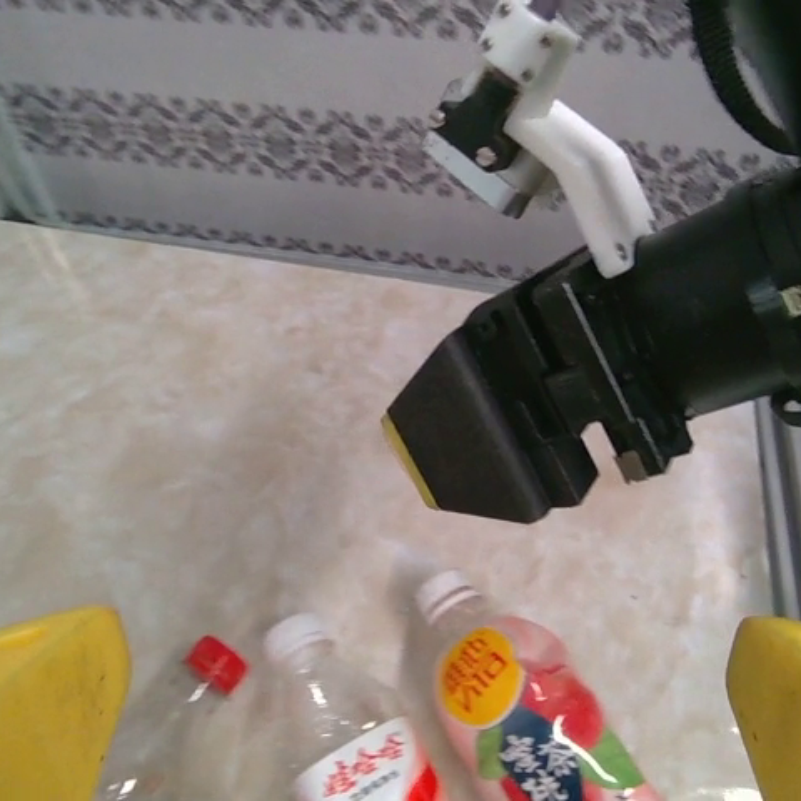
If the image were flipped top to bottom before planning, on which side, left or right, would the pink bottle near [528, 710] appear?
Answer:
right
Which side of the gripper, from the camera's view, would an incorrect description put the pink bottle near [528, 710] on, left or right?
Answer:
left
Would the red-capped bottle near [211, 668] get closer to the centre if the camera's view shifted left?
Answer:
yes
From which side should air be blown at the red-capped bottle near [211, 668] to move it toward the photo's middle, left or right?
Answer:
left
